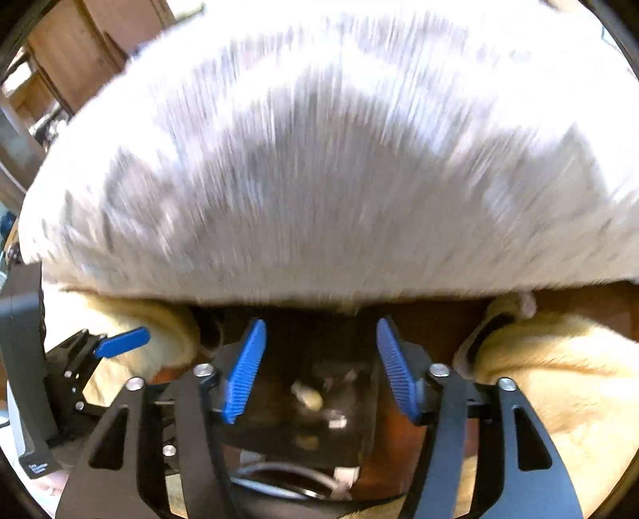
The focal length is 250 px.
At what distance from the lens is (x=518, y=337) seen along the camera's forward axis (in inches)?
9.28

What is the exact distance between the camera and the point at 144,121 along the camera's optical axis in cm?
6.8

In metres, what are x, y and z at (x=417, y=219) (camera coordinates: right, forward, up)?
(0.036, 0.085, 0.016)

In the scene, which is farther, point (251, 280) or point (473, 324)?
point (473, 324)

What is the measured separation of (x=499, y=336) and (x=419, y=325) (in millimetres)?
186

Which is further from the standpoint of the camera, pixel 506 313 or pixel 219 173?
pixel 506 313

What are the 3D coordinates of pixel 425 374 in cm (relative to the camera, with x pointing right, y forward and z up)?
(3.5, 7.0, -3.7)

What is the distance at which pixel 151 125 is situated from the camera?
2.67 inches

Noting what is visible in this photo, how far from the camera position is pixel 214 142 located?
0.07 m

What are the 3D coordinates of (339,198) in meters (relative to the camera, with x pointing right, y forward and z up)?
(0.007, 0.082, 0.022)

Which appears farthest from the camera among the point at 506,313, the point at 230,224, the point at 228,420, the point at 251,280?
the point at 506,313

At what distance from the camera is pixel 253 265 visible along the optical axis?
0.419 feet

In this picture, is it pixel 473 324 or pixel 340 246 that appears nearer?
pixel 340 246

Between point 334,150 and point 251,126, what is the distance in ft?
0.09

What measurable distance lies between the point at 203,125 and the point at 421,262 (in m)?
0.11

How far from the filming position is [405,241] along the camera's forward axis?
98 millimetres

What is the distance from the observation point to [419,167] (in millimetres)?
66

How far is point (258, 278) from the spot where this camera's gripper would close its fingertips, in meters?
0.05

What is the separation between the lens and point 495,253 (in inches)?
3.78

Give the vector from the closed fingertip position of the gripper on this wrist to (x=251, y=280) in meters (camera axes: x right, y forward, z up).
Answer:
(-0.041, 0.015, 0.026)

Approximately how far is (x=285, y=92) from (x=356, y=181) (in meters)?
0.04

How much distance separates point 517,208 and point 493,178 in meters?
0.02

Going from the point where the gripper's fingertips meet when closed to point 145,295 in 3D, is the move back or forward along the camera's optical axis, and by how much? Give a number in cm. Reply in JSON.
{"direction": "forward", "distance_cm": 7.0}

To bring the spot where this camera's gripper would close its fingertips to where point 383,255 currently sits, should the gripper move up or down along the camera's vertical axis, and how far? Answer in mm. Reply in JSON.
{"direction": "up", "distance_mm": 40}

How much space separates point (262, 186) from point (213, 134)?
26 mm

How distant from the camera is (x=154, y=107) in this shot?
0.212 feet

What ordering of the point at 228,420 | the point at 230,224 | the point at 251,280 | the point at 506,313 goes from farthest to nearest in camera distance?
the point at 506,313
the point at 251,280
the point at 230,224
the point at 228,420
